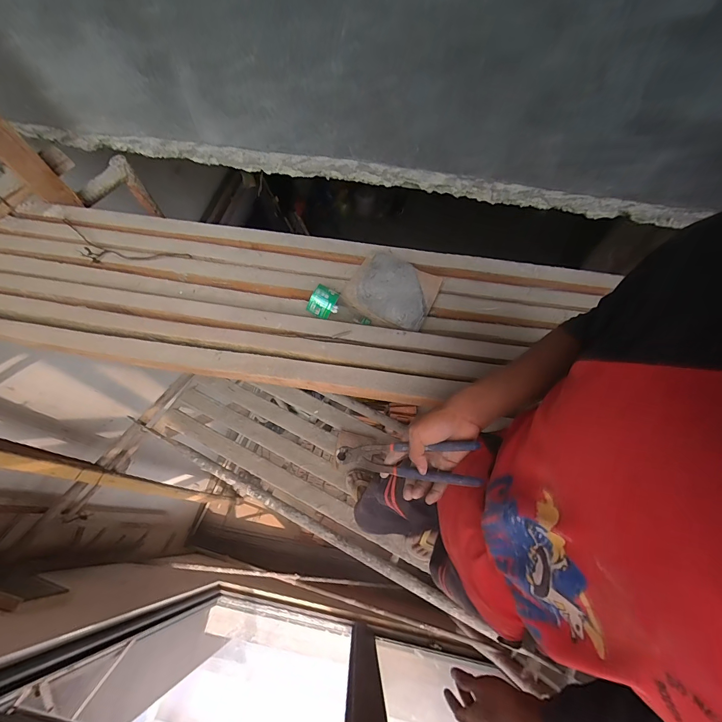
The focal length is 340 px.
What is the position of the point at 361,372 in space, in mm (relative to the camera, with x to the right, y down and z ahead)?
(1, 20, 591)

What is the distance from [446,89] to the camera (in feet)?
2.17

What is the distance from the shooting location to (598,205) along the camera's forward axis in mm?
809

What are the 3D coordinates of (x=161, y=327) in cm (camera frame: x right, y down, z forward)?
(-37.1, -6.2, 63.6)

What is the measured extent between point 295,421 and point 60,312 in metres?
0.88

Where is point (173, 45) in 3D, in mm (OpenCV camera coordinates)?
(-371, -625, 676)

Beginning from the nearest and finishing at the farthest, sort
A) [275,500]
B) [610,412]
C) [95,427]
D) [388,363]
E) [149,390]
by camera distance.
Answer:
[610,412] → [388,363] → [275,500] → [95,427] → [149,390]

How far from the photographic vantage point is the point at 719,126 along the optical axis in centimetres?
64.4

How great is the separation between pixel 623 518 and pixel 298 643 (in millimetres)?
2158

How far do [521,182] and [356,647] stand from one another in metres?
1.69

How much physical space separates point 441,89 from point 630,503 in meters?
0.77

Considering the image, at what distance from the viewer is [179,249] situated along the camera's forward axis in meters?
0.74

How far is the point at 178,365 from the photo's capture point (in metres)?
0.62

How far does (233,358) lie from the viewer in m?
0.61

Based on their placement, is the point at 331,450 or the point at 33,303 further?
the point at 331,450

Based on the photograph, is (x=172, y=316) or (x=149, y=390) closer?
(x=172, y=316)

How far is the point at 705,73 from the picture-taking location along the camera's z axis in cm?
58.1

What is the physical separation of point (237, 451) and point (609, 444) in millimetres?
1351

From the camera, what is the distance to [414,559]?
118.8 cm

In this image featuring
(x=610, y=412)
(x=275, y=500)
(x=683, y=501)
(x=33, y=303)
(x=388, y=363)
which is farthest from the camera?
(x=275, y=500)

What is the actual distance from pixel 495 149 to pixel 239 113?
1.892ft

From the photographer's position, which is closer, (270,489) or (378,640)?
(270,489)

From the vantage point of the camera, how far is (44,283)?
697 mm
